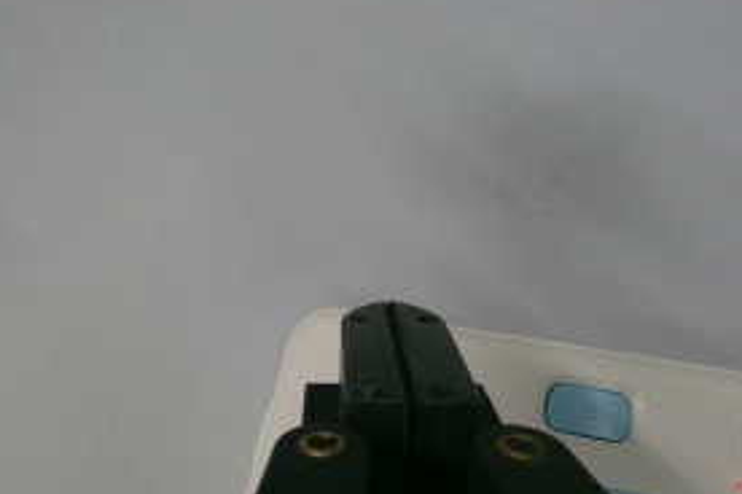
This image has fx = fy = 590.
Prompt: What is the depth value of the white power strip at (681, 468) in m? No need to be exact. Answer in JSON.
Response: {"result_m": 0.12}

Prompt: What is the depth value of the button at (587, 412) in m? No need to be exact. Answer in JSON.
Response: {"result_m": 0.13}

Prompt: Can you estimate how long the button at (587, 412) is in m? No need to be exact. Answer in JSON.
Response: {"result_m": 0.02}

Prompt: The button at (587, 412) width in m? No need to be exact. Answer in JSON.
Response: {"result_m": 0.01}

